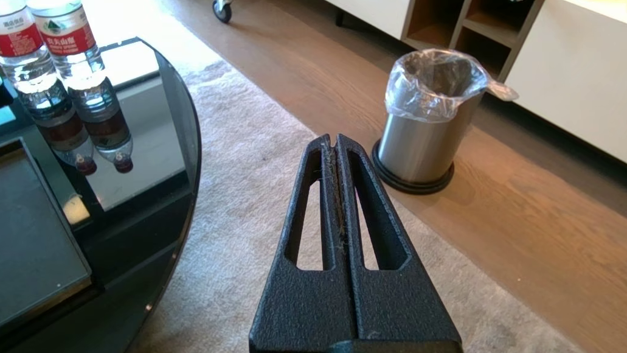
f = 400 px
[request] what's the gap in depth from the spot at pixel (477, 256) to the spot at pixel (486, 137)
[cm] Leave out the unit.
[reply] 28
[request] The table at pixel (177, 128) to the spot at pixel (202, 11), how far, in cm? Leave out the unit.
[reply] 134
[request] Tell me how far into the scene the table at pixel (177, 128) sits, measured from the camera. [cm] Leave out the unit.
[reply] 53
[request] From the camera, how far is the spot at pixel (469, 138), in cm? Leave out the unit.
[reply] 122
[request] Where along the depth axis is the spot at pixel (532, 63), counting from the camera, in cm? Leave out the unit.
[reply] 108
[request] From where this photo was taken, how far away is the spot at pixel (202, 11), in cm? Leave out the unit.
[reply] 167
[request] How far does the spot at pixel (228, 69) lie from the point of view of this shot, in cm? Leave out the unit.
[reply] 139
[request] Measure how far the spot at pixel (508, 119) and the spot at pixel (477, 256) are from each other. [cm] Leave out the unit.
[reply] 56
